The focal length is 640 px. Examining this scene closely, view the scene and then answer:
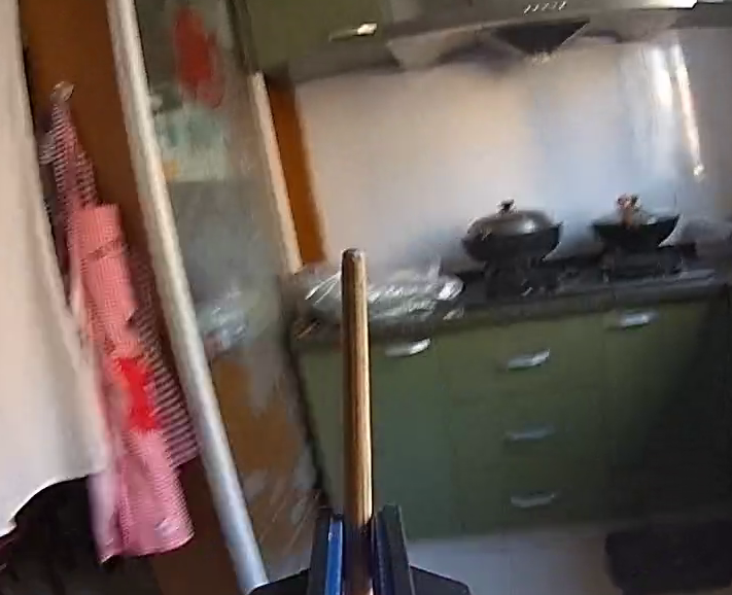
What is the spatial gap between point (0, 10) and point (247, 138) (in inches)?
32.98

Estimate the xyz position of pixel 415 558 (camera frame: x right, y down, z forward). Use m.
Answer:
(0.164, 0.838, 1.925)

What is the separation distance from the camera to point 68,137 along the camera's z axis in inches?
50.77

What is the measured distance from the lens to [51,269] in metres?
1.257

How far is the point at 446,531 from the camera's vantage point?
6.235ft

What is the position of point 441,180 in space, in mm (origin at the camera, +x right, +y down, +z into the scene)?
(263, -414, 2204)

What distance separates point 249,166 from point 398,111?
2.151 feet

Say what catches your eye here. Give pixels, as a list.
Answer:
- upright chopstick (355,419)

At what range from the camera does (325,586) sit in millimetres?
96

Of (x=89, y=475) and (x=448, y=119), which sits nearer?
(x=89, y=475)

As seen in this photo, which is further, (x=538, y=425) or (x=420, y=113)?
(x=420, y=113)

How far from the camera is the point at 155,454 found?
128.3 centimetres

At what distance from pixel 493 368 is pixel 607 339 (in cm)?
33.5

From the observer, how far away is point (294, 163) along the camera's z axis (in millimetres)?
2207

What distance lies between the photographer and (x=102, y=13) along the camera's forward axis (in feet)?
4.074

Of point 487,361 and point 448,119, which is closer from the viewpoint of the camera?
point 487,361

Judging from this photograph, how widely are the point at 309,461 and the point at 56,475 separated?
2.765 ft

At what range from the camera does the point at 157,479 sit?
4.192ft
